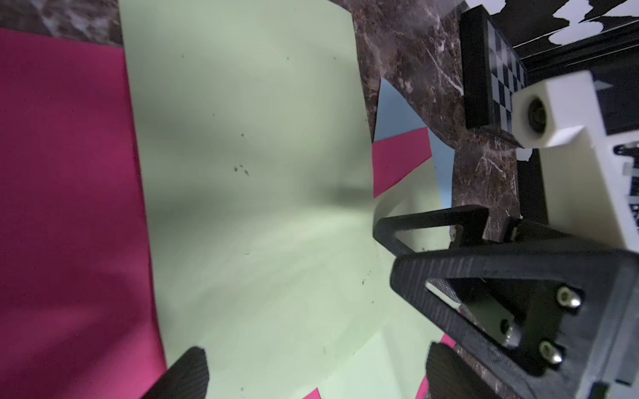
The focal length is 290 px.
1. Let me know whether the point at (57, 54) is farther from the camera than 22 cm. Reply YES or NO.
NO.
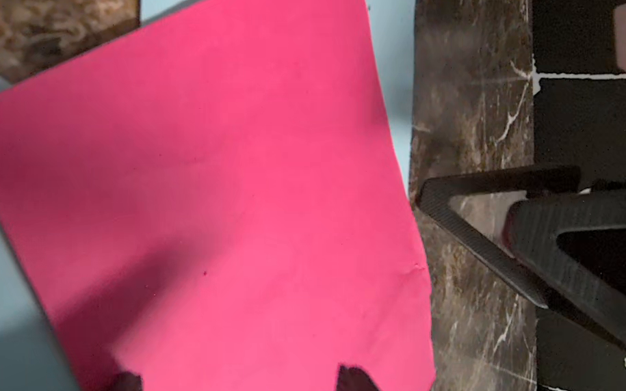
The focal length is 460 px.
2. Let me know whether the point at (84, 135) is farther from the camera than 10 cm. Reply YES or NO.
NO.
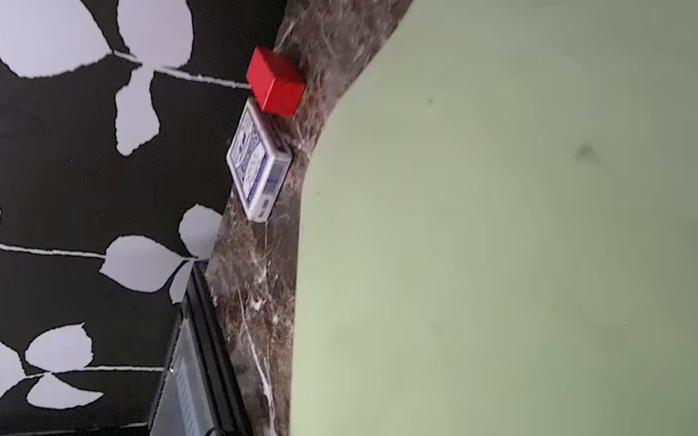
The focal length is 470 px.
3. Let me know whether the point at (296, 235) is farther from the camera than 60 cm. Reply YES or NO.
NO.
